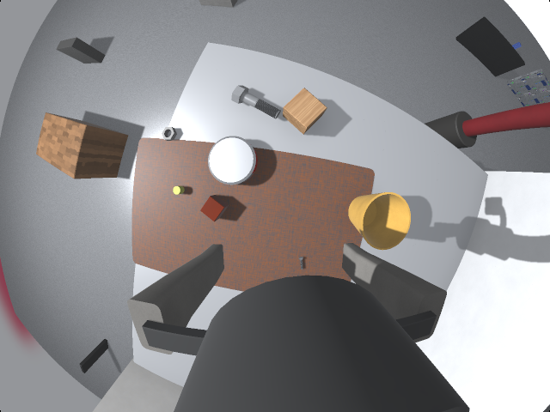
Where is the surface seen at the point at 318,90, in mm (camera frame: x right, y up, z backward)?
(83, 222, -363)

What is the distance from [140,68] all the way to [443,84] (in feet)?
7.257

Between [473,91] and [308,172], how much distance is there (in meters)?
1.944

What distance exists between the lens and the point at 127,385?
0.373 m

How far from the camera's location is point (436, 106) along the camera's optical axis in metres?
1.078

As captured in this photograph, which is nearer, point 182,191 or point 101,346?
point 182,191

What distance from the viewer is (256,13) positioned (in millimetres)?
1028

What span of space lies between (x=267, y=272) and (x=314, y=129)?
0.291 metres

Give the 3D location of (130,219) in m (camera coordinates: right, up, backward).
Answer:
(-0.991, -0.091, -1.227)

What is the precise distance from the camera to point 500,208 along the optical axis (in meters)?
0.310

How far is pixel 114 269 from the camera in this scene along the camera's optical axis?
1283 millimetres

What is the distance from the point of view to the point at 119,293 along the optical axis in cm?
131.1

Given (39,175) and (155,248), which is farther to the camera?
(39,175)

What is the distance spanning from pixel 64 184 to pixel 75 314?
1.454 meters

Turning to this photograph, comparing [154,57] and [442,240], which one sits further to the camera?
[154,57]

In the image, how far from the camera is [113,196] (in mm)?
1210

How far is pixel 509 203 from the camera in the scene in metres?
0.283
